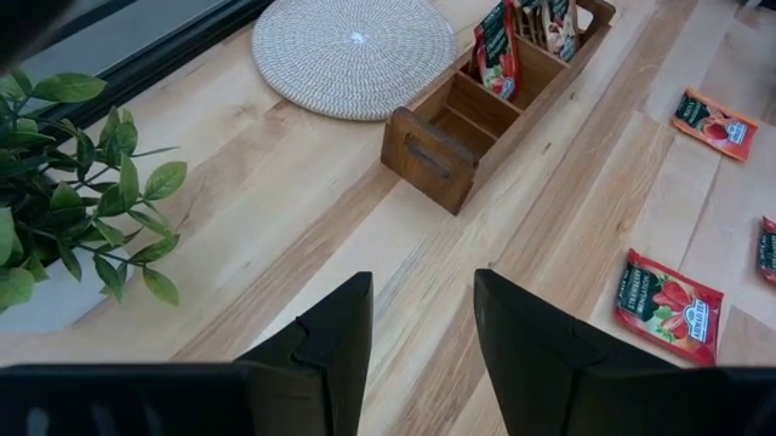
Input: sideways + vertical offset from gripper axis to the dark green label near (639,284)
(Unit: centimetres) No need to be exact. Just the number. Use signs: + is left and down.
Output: -18, 9
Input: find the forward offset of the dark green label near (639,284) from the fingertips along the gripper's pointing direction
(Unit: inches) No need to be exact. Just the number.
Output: 7
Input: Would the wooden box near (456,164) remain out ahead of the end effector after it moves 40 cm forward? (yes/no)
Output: no
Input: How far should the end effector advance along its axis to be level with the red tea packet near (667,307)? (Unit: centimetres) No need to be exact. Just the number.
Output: 15
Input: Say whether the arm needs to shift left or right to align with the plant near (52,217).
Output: left
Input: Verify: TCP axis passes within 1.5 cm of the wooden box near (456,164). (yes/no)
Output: no
